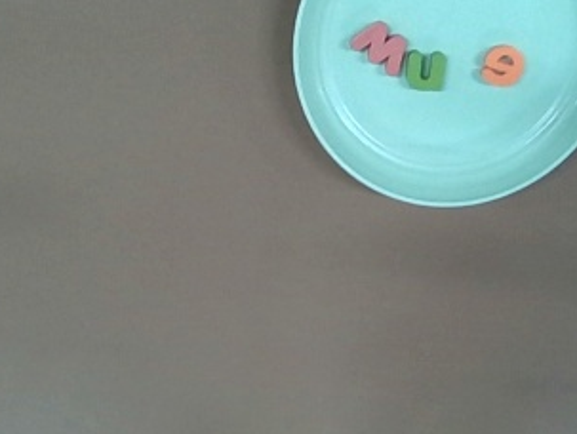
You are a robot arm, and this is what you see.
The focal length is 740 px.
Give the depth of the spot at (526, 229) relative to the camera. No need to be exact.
It's about 52 centimeters away.
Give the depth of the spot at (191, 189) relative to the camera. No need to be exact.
It's about 52 centimeters away.
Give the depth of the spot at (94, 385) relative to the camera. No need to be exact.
It's about 59 centimeters away.
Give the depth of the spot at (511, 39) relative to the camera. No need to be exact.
It's about 46 centimeters away.
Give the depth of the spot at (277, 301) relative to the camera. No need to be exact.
It's about 55 centimeters away.
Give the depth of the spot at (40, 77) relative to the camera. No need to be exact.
It's about 50 centimeters away.
